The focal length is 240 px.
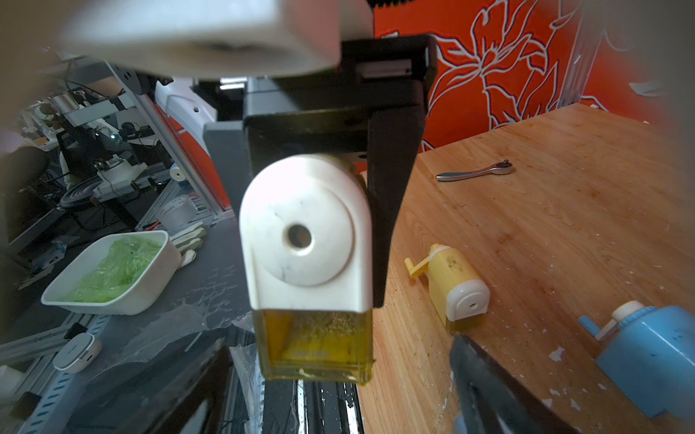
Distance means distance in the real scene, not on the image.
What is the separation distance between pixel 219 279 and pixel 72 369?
24.7 cm

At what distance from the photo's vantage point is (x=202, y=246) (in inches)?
23.00

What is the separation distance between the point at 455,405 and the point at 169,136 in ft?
2.199

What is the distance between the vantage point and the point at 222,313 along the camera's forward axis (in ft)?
1.396

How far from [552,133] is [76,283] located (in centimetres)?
108.6

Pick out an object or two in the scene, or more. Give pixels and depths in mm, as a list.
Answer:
- white sharpener [306, 232]: 77 mm

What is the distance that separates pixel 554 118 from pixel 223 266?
87.1 centimetres

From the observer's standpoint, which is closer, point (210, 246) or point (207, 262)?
point (207, 262)

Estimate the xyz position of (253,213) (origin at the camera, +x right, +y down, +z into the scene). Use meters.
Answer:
(-0.027, 0.001, 0.076)

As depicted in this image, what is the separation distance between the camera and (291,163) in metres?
0.075

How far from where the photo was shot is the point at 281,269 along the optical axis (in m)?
0.078

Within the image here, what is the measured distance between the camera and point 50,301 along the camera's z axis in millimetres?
445

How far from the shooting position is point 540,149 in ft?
1.805

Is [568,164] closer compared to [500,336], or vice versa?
[500,336]

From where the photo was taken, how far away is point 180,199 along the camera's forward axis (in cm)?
73.0

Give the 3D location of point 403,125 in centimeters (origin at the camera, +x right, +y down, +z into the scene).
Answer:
(2.1, -2.7, 8.2)

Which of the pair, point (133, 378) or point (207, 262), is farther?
point (207, 262)

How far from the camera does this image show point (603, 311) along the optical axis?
29.2 centimetres
